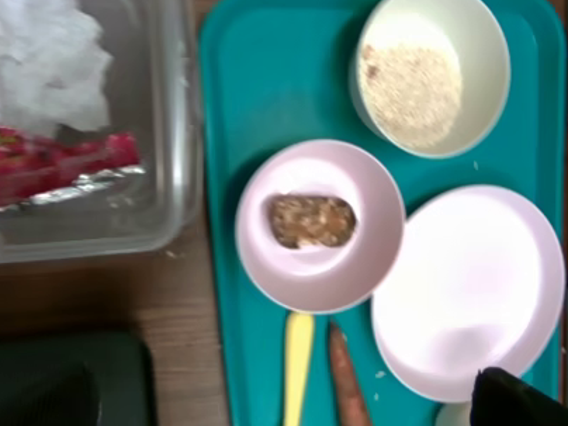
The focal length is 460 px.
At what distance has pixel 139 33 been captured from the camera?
313mm

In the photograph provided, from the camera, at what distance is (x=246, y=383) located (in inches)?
14.18

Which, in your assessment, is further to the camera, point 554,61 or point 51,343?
point 554,61

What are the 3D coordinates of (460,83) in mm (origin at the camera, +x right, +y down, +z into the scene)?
(138, -101, 357)

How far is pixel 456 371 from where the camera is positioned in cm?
40.3

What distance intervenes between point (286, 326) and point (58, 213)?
18.7cm

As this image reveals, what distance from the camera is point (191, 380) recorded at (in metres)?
0.354

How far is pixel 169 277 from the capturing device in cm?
34.2

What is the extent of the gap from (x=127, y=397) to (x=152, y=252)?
0.360 ft

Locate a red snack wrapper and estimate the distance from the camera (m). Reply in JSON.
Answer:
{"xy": [6, 166], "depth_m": 0.274}

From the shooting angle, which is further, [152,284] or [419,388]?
[419,388]

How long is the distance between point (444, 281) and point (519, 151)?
0.433ft

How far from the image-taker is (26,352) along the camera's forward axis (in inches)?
12.59

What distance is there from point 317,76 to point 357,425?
0.279 m

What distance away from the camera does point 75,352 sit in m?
0.327

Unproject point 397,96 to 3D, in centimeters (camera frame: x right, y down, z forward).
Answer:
(8.6, -8.8, 34.6)

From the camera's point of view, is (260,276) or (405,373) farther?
(405,373)

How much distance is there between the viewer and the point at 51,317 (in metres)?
0.325
